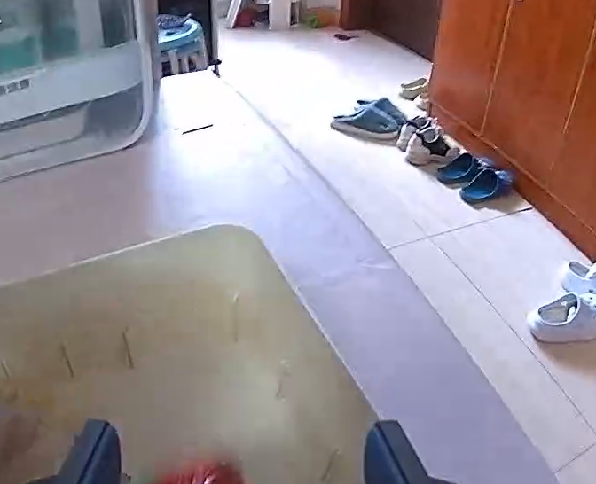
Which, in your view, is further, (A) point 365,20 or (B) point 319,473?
(A) point 365,20

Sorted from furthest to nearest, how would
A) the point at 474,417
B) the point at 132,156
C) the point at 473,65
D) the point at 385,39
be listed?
the point at 385,39
the point at 473,65
the point at 132,156
the point at 474,417

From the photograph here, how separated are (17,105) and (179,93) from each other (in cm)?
22.9

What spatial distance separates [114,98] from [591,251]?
4.960ft

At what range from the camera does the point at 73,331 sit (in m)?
0.271

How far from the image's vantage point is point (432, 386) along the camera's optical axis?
12.46 inches

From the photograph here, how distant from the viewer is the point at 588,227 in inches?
59.41

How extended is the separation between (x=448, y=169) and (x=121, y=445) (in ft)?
5.548

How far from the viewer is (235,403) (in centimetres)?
29.3

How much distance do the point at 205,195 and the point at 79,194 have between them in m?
0.111

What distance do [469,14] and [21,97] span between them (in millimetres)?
1689

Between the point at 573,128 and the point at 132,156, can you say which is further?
the point at 573,128

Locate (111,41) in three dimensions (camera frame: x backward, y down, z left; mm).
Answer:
(-422, -175, 154)

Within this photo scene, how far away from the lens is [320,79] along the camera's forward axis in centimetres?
235.8

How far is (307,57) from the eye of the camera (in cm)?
255.8

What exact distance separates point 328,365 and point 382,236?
4.347 feet

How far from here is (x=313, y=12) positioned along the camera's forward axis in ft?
9.787

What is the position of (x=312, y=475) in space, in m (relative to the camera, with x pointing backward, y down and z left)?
(-0.262, 0.120, -0.009)

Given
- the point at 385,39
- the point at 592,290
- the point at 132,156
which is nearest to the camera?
the point at 132,156

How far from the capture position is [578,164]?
1487mm

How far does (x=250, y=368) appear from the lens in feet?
1.017

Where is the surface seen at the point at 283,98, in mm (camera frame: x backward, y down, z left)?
(-2169, -585, 52)

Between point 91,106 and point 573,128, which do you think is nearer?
point 91,106
